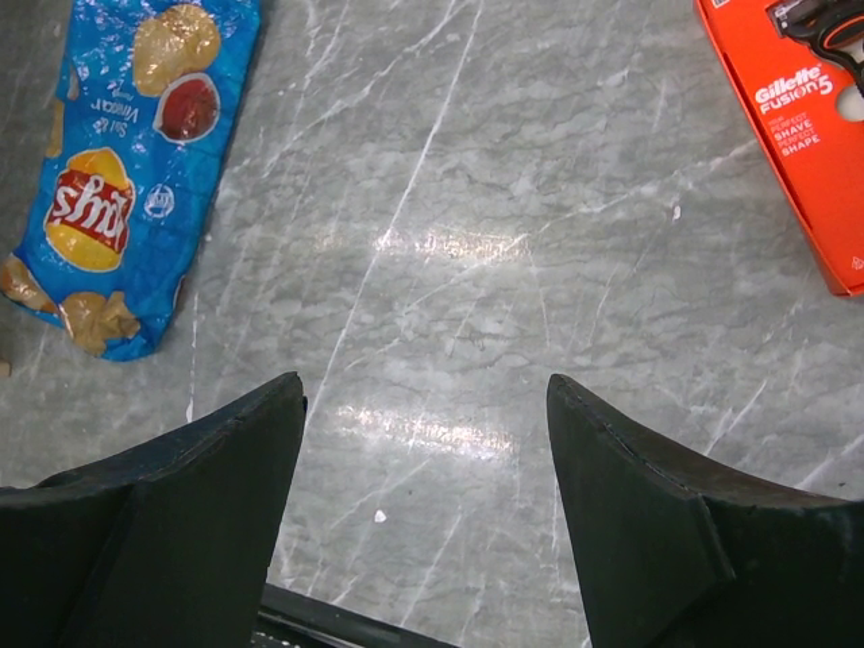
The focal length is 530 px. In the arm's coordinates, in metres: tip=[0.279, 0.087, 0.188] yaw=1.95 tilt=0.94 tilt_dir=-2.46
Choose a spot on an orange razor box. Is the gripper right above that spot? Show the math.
Orange razor box: at (790, 54)
Spot straight below the gripper: (550, 353)
Gap right in the picture ≈ 0.119 m
Gap up in the picture ≈ 0.148 m
Picture right, in the arm's axes = (cos(yaw), sin(yaw)) = (cos(1.95), sin(1.95)) = (-0.370, 0.929)
Picture up, in the arm's axes = (-sin(yaw), cos(yaw)) = (-0.929, -0.370)
Move = gap right × picture right + gap up × picture up = 0.119 × (-0.370, 0.929) + 0.148 × (-0.929, -0.370) = (-0.182, 0.056) m
Goal = tip + move = (0.279, 0.087) + (-0.182, 0.056) = (0.097, 0.143) m
Length of the move = √((-0.182)² + 0.056²) = 0.190 m
Lined up (within 0.02 m)? 0.190 ≥ 0.02, so no
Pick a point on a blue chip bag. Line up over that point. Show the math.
Blue chip bag: at (154, 68)
Spot straight below the gripper: (550, 353)
Gap right in the picture ≈ -0.293 m
Gap up in the picture ≈ 0.212 m
Picture right, in the arm's axes = (cos(yaw), sin(yaw)) = (cos(1.95), sin(1.95)) = (-0.370, 0.929)
Picture up, in the arm's axes = (-sin(yaw), cos(yaw)) = (-0.929, -0.370)
Move = gap right × picture right + gap up × picture up = -0.293 × (-0.370, 0.929) + 0.212 × (-0.929, -0.370) = (-0.089, -0.351) m
Goal = tip + move = (0.279, 0.087) + (-0.089, -0.351) = (0.190, -0.264) m
Length of the move = √((-0.089)² + (-0.351)²) = 0.362 m
Lined up before moving (within 0.02 m)? 0.362 ≥ 0.02, so no
